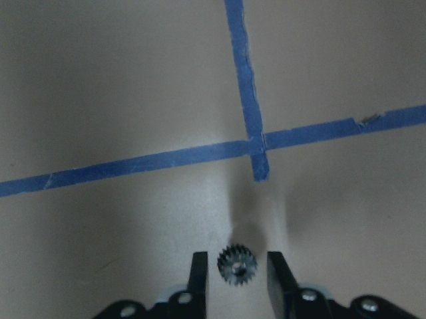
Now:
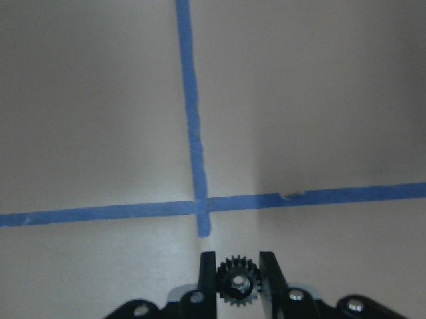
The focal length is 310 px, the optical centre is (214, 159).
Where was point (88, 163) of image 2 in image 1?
[113, 107]
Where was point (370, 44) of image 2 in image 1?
out of view
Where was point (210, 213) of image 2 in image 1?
[267, 152]
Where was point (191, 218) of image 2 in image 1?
[244, 160]
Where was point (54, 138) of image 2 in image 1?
[68, 81]
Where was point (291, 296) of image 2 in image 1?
on the gripper
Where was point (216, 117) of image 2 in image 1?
[267, 30]
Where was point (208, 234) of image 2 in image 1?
[266, 178]
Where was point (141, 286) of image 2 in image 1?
[191, 245]
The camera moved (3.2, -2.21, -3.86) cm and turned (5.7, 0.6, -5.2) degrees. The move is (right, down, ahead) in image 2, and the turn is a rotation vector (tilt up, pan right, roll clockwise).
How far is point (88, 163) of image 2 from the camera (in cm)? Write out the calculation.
Same point in image 1: (113, 107)
Lens distortion: small
Without the rotation = (113, 107) rotated by (-5.7, -0.6, 5.2) degrees = (114, 129)
Parallax in y = 129 − 163 = -34 px
Pixels from centre = 129 − 159 = -30 px
Depth = (focal length × move down − pixels from centre × move ahead) ÷ parallax = (310 × (-2.21) − (-30) × (-3.86)) ÷ (-34) = (-685.1 − 115.8) ÷ (-34) = -800.9 ÷ (-34) = 23.6 cm
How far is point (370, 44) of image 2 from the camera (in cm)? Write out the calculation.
Same point in image 1: out of view, so can't triangulate
Depth by eye ≈ 20.2 cm
